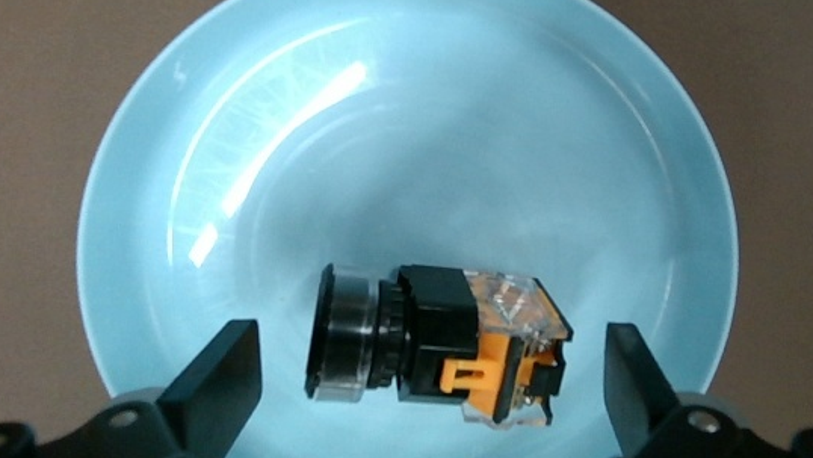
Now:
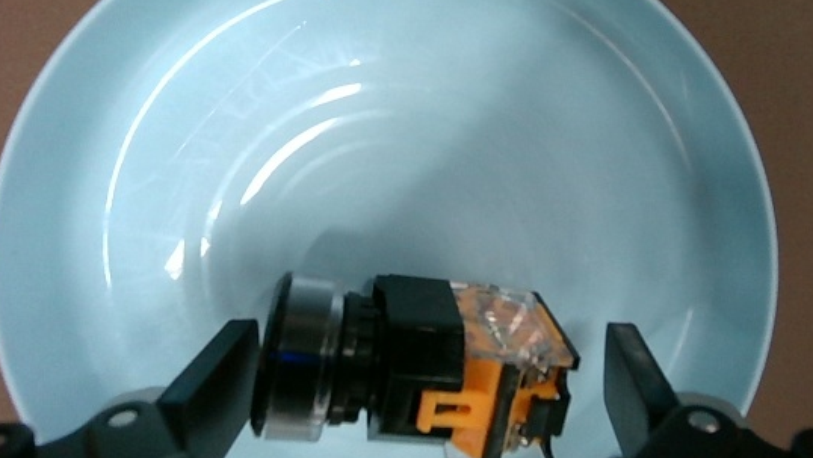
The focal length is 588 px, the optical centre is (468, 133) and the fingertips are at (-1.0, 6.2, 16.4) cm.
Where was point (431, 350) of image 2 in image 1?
[451, 326]
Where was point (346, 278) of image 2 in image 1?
[377, 268]
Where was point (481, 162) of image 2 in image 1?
[484, 160]
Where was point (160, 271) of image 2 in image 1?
[215, 258]
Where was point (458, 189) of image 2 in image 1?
[465, 184]
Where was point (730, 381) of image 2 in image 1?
[704, 342]
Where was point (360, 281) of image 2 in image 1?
[387, 270]
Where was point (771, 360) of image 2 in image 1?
[736, 323]
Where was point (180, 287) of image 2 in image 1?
[231, 272]
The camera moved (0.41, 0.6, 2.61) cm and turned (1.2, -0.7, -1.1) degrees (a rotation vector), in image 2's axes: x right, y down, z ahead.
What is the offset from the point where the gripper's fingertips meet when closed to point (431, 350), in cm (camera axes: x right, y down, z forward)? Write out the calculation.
Same point in image 1: (451, 326)
Lens distortion: small
Corrected for the turn = (451, 326) rotated by (-1.2, 0.7, 1.1) degrees = (454, 339)
Shift in x = 454 − 431 = 23 px
Pixels from centre = 454 − 468 = -14 px
Depth = (focal length × move right − pixels from centre × move ahead) ÷ shift = (588 × 0.41 − (-14) × 2.61) ÷ 23 = (241.08 − (-36.54)) ÷ 23 = 277.62 ÷ 23 = 12.1 cm
Right of the camera = (x − centre x) × depth ÷ focal length = (431 − 468) × 12.1 ÷ 588 = -0.8 cm
Down from the camera = (y − centre y) × depth ÷ focal length = (350 − 133) × 12.1 ÷ 588 = 4.5 cm
Offset = (right, down, depth) − fingertips = (-0.8, 4.5, 12.1) − (-1.0, 6.2, 16.4) = (0.2, -1.7, -4.3) cm
Would the fingertips close on that exact spot? no
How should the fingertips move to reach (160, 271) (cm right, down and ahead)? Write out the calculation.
Same point in image 1: (215, 258)
Lens distortion: small
Corrected for the turn = (215, 258) rotated by (-1.2, 0.7, 1.1) degrees = (220, 265)
Shift in x = 220 − 160 = 60 px
Pixels from centre = 220 − 468 = -248 px
Depth = (focal length × move right − pixels from centre × move ahead) ÷ shift = (588 × 0.41 − (-248) × 2.61) ÷ 60 = (241.08 − (-647.28)) ÷ 60 = 888.36 ÷ 60 = 14.8 cm
Right of the camera = (x − centre x) × depth ÷ focal length = (160 − 468) × 14.8 ÷ 588 = -7.8 cm
Down from the camera = (y − centre y) × depth ÷ focal length = (271 − 133) × 14.8 ÷ 588 = 3.5 cm
Offset = (right, down, depth) − fingertips = (-7.8, 3.5, 14.8) − (-1.0, 6.2, 16.4) = (-6.8, -2.7, -1.6) cm
Would the fingertips close on that exact spot? no
